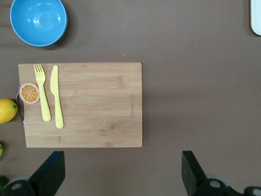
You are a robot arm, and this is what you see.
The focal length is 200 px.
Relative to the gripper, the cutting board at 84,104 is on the left.
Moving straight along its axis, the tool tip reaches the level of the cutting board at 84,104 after 37.5cm.
